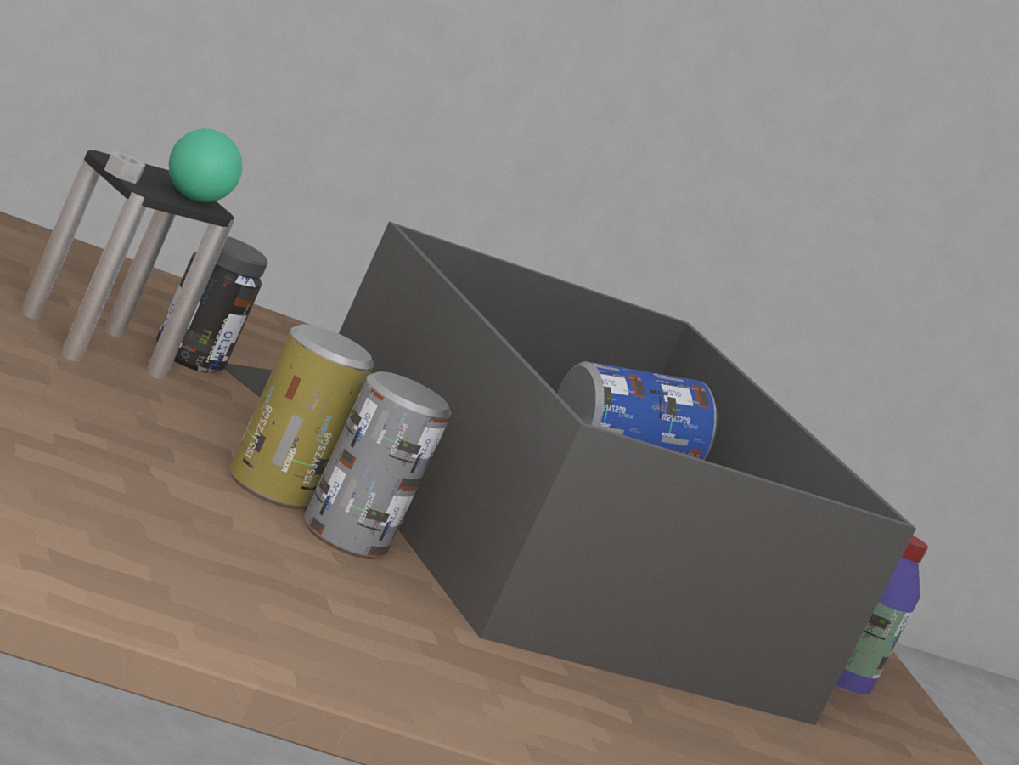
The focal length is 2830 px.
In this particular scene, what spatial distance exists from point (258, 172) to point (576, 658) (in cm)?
283.3

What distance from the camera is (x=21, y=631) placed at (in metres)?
1.677

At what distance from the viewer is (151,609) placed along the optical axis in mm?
1764

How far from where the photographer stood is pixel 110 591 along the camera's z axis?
5.786 ft

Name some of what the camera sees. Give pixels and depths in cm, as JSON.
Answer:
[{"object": "can", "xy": [644, 406], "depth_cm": 217.9}]

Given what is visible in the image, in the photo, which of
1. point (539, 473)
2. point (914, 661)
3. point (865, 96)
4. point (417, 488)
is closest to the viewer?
point (539, 473)

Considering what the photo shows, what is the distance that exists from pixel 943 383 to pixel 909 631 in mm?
530

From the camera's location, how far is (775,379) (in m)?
5.248

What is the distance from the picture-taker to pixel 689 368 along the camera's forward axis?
239.1 cm

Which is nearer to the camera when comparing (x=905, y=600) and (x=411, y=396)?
(x=411, y=396)

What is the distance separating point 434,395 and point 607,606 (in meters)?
0.196

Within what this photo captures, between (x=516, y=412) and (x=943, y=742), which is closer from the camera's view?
(x=516, y=412)

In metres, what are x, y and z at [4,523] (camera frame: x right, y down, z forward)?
(-0.320, 0.089, 1.792)

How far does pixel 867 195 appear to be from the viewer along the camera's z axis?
5160 mm

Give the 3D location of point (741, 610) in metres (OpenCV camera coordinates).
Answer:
(0.169, 0.166, 2.055)

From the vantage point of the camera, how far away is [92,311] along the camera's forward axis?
2.151m

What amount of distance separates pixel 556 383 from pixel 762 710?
405mm

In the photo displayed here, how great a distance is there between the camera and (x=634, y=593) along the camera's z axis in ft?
6.606
